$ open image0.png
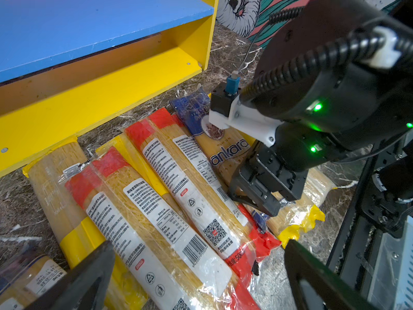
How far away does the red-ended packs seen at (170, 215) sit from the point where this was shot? 0.220 m.
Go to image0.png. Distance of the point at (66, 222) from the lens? 0.225 m.
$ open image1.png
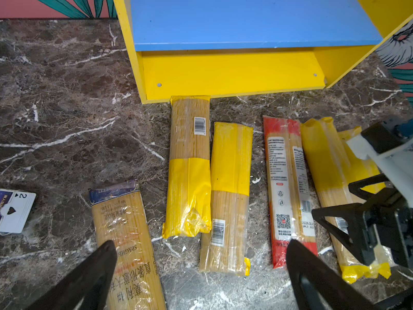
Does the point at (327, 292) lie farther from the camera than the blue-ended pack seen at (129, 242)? No.
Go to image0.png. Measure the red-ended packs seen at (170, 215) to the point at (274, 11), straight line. 0.714 m.
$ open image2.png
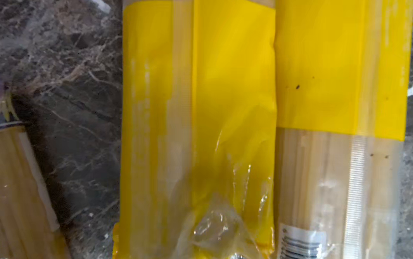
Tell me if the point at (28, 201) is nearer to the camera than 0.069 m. No.
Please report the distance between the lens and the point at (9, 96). 0.136 m.
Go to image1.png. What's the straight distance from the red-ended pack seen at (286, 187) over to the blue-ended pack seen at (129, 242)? 0.295 m.
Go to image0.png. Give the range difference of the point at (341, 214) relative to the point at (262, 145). 0.132 m.
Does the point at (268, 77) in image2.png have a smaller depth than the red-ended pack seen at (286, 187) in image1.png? Yes.
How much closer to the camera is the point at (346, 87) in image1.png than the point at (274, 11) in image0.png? 0.088 m.
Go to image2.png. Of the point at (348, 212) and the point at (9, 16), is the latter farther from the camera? Yes.
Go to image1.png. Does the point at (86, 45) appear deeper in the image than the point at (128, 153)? Yes.
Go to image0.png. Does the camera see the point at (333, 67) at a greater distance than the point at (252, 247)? No.
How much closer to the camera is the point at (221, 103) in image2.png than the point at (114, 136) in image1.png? 0.223 m.
